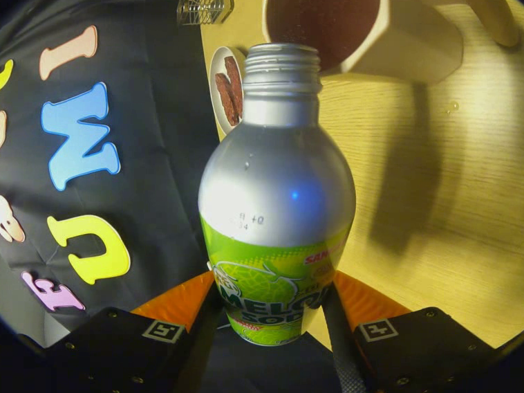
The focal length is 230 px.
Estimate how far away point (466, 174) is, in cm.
13.7
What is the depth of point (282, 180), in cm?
7.3
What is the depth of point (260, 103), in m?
0.076
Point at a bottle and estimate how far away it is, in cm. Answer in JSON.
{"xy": [277, 193], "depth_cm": 7.2}
